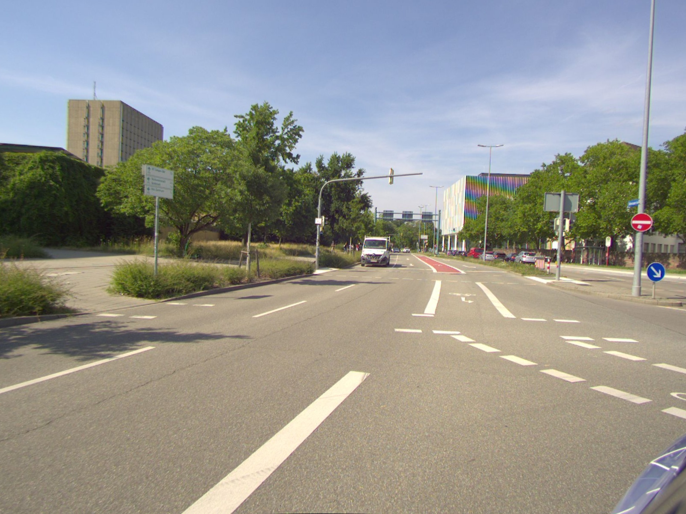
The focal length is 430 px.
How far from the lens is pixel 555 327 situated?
8.41m

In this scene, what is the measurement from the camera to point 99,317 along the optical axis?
313 inches

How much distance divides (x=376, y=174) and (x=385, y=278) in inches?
277

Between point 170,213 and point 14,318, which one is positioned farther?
point 170,213

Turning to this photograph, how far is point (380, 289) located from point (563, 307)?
580cm

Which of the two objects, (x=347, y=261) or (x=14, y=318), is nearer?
(x=14, y=318)

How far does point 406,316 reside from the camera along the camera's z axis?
941cm

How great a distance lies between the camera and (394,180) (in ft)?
82.1

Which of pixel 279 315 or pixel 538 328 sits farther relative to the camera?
pixel 279 315

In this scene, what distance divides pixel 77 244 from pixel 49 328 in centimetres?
2316

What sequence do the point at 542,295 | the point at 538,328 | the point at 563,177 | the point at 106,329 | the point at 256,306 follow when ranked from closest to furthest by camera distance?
the point at 106,329, the point at 538,328, the point at 256,306, the point at 542,295, the point at 563,177

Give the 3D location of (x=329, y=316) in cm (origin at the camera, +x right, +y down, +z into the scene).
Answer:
(-29, 121, 899)

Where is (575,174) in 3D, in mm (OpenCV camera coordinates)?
(34252, -11721, 64550)

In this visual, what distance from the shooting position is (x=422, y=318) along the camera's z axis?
927cm

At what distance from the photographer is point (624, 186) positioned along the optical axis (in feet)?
186

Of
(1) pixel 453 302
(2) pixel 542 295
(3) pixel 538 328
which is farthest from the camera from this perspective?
(2) pixel 542 295

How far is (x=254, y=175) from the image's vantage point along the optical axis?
15.8 metres

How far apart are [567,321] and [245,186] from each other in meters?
11.8

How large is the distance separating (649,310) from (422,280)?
378 inches

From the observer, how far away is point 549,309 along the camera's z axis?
10.9m

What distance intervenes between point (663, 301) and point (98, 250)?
27.8 m

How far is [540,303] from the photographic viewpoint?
488 inches

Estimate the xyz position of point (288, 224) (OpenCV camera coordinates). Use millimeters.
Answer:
(-5144, -2944, 39589)
